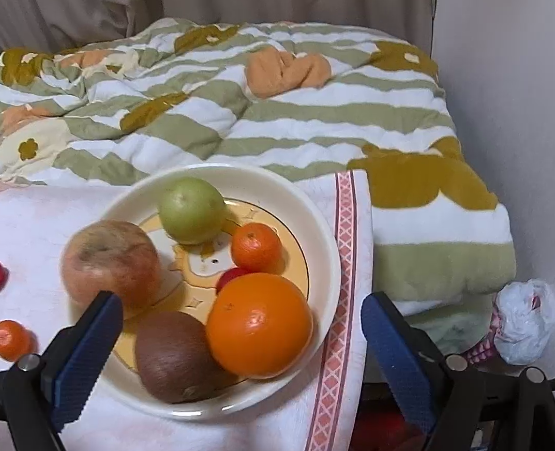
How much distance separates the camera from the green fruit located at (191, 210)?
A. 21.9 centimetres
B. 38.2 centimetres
A
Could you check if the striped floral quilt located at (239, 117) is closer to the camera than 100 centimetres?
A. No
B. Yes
B
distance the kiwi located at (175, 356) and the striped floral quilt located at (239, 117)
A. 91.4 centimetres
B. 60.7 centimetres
B
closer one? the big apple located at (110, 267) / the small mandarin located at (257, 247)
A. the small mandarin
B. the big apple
B
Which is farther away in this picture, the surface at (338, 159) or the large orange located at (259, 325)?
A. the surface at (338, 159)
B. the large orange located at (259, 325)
A
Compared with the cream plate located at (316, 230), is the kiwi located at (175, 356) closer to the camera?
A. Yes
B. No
A
